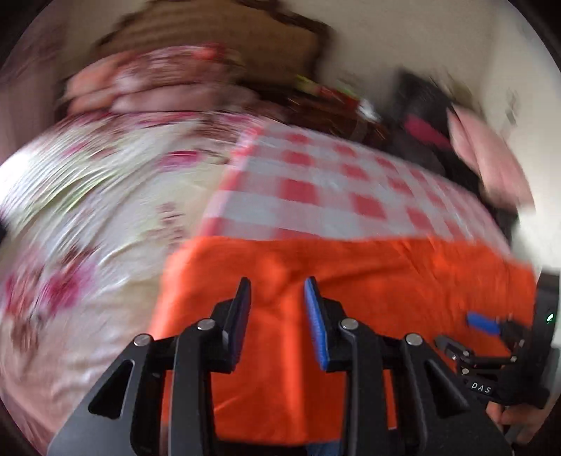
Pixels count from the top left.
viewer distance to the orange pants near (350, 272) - 0.210 metres
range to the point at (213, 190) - 0.493 metres
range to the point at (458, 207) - 0.419 metres
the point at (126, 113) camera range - 0.858 metres
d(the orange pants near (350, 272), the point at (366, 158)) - 0.349 metres
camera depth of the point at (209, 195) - 0.479 metres
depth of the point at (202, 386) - 0.048 metres
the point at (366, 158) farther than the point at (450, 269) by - 0.232 metres
